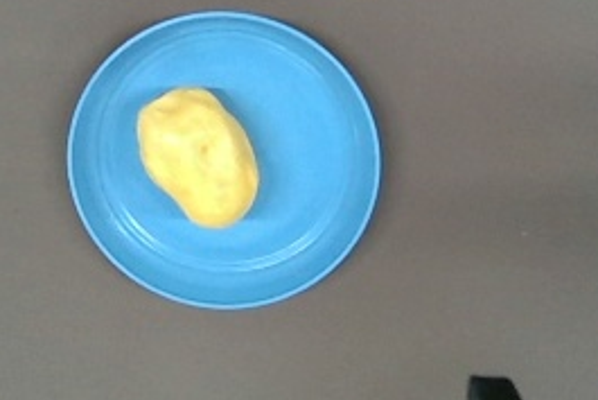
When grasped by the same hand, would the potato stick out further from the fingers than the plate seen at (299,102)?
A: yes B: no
B
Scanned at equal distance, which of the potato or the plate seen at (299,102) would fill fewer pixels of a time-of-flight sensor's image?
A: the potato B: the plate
A
